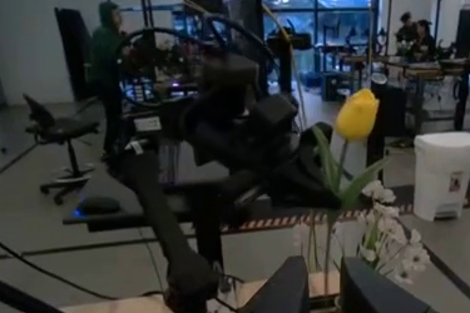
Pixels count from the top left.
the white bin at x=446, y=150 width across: 0.37 metres.
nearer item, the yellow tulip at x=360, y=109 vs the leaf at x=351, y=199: The yellow tulip.
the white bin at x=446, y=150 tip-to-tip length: 0.63 metres.
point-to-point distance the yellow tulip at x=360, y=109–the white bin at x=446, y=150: 2.65 metres.
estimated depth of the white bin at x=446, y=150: 2.81 metres.
